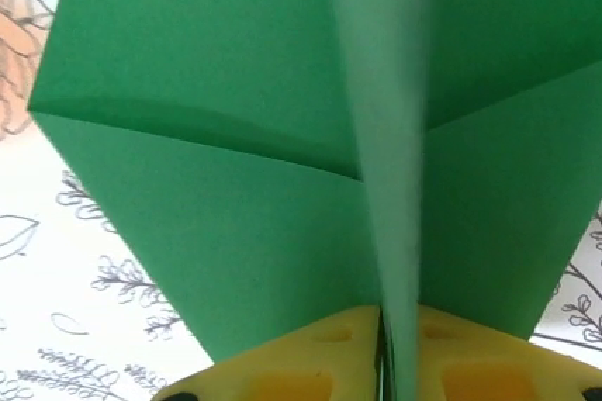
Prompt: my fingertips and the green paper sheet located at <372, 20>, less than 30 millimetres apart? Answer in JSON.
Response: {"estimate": false}

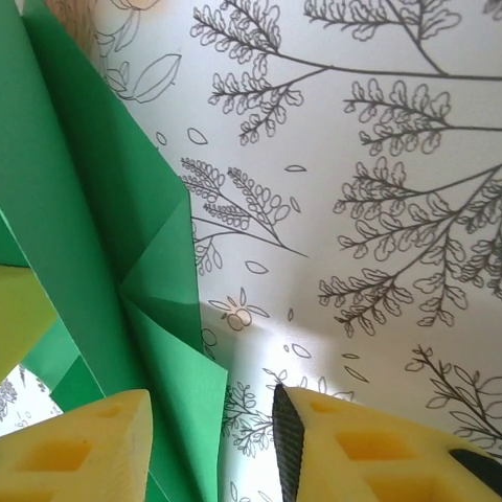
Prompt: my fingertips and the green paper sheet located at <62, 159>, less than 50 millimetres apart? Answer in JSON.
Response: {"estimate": false}

